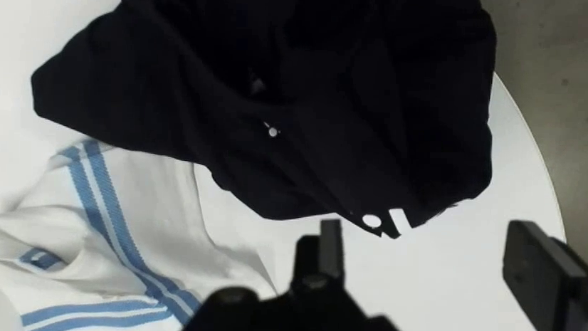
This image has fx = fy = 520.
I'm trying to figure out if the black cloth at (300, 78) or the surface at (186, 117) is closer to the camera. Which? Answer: black cloth at (300, 78)
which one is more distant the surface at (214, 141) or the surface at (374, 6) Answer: surface at (214, 141)
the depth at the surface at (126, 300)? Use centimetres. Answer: 40.4
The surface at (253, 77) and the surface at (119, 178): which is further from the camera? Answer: surface at (119, 178)
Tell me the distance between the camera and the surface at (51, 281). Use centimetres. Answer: 38.9
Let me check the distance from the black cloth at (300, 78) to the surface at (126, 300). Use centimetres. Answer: 22.5
